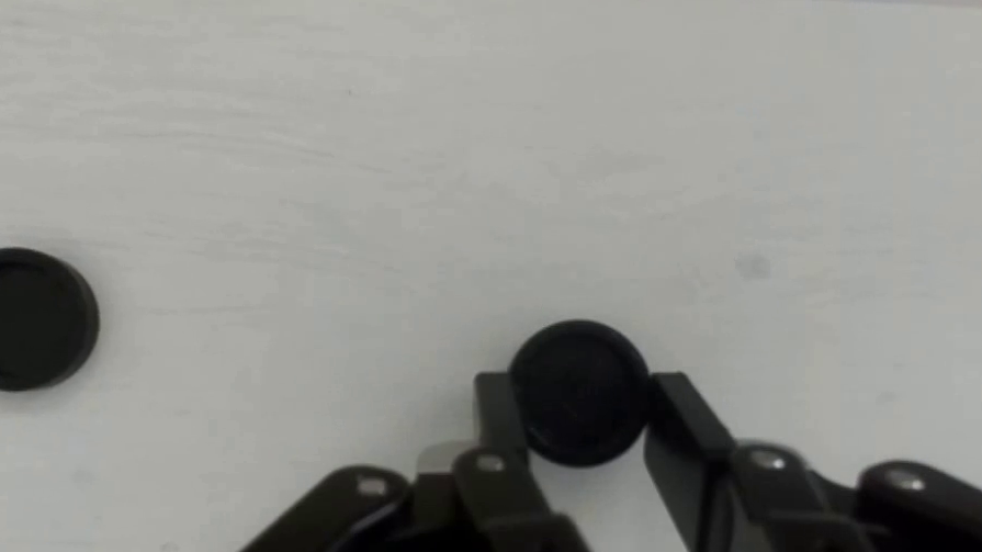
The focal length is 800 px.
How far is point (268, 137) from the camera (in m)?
0.18
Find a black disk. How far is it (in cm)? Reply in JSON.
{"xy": [580, 387], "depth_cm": 17.4}
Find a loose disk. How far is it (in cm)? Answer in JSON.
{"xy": [19, 320], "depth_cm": 17.7}
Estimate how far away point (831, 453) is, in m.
0.19
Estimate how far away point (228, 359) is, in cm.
18.3
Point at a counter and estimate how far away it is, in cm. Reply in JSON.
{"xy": [283, 203], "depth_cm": 18.5}
